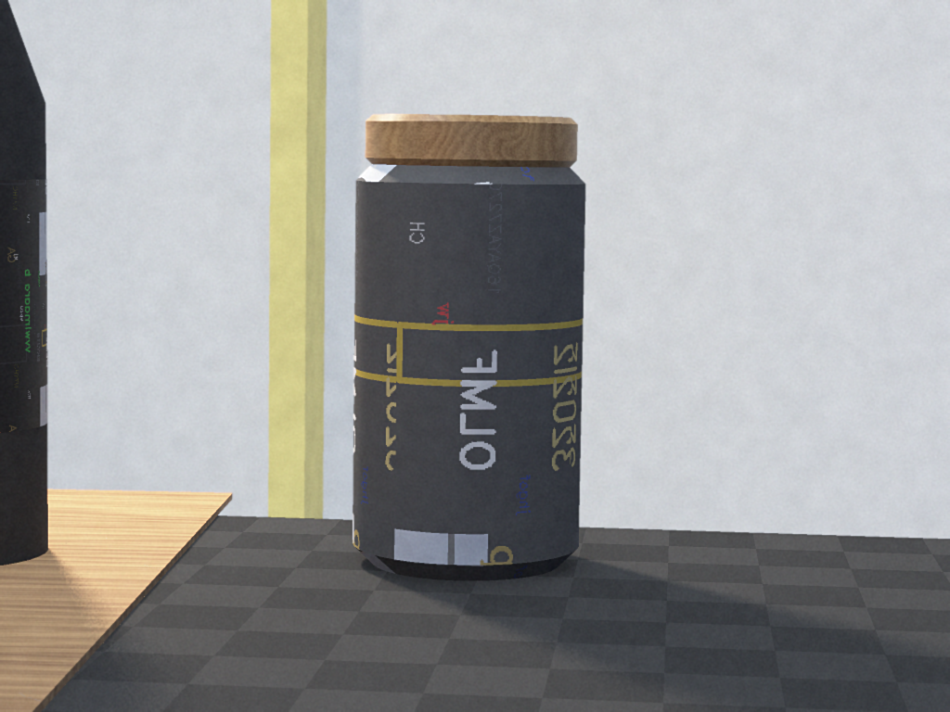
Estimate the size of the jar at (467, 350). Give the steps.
Actual size ≈ 13.8 cm
Edge pixels: (464, 580), (471, 115)
Size in the image = √((471 - 464)² + (580 - 115)²) = 465 px
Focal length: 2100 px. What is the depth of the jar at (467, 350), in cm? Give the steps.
Distance from the camera = focal length · actual size / size in the image = 2100 · 13.8 / 465 = 62.3 cm
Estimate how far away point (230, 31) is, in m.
4.033
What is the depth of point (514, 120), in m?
0.613
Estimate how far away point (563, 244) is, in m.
0.624
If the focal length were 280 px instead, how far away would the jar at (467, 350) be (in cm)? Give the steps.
Distance from the camera = focal length · actual size / size in the image = 280 · 13.8 / 465 = 8.3 cm
